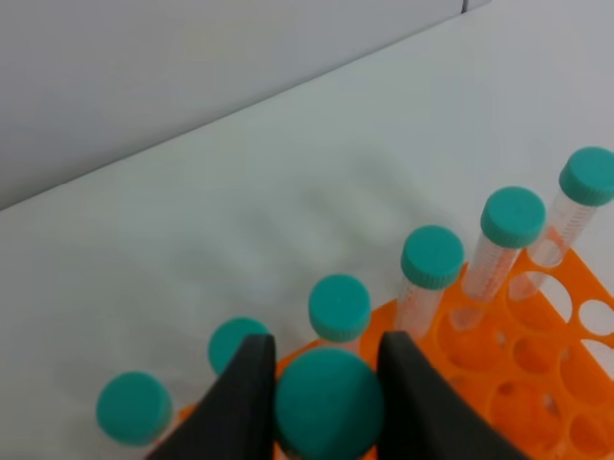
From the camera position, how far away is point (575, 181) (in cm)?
21.7

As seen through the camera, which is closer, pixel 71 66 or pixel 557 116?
pixel 71 66

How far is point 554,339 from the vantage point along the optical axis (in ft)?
0.85

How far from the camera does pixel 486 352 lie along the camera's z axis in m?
0.26

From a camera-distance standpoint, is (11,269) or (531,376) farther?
(11,269)

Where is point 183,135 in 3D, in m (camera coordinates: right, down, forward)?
(-0.086, -0.065, 0.390)

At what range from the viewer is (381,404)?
103 millimetres

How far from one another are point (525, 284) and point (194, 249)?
0.18m

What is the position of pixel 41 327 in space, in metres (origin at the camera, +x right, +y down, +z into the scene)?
(-0.147, 0.051, 0.320)

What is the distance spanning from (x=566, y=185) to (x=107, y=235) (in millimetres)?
254

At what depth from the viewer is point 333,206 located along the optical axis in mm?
362

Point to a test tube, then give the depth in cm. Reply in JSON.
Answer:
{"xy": [327, 407], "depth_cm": 10.1}

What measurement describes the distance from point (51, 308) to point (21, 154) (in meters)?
0.09

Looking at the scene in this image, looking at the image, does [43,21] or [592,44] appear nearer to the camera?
[43,21]

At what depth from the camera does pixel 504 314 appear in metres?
0.26

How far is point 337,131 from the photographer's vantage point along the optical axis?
39.3 centimetres

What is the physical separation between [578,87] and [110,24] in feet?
1.02

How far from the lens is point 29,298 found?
12.93 inches
